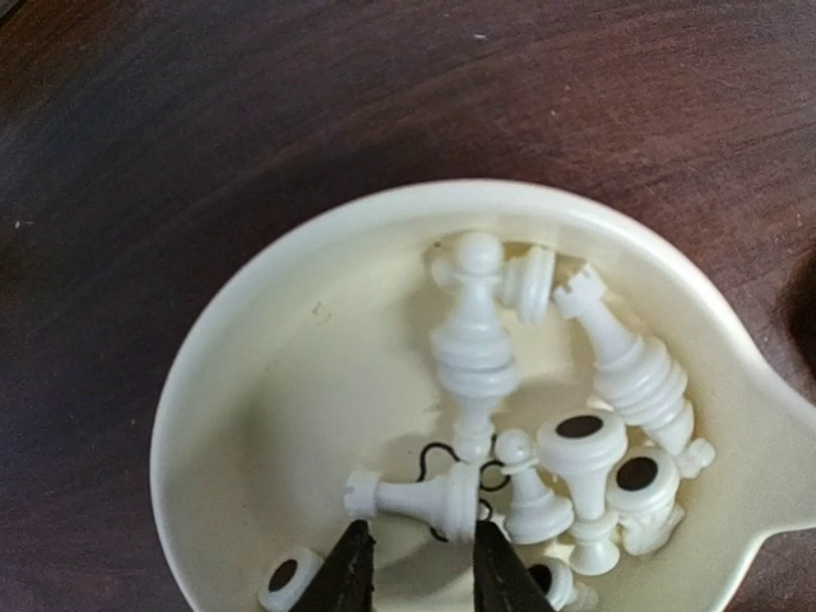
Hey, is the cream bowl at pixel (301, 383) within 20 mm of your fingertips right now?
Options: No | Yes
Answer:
No
